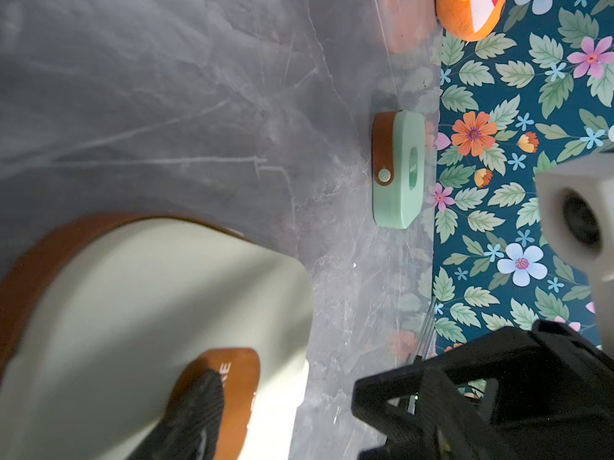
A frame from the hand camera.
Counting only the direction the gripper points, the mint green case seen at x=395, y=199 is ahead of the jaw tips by 17.5 cm.
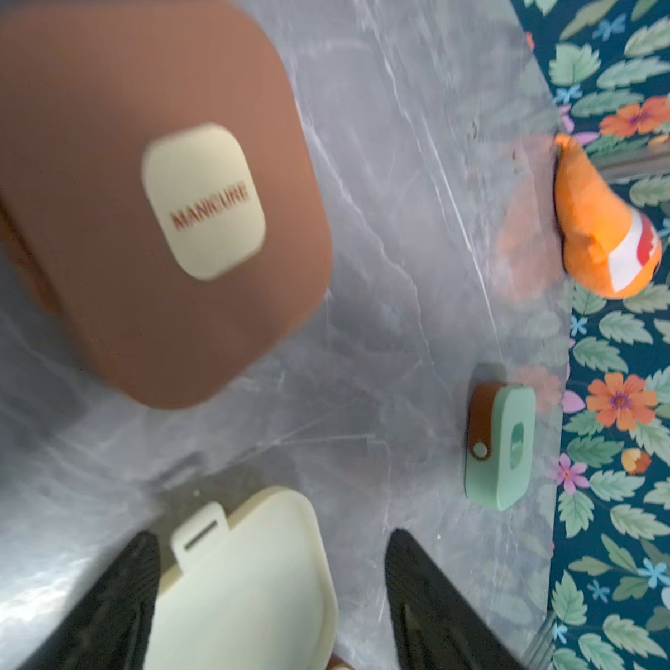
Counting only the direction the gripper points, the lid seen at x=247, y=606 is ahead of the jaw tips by 3.5 cm.
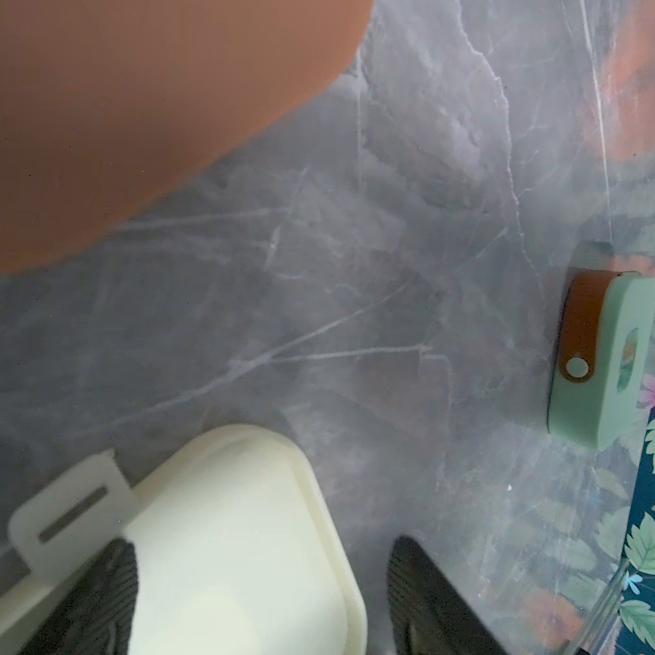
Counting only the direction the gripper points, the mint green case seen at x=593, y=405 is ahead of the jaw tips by 15.2 cm.
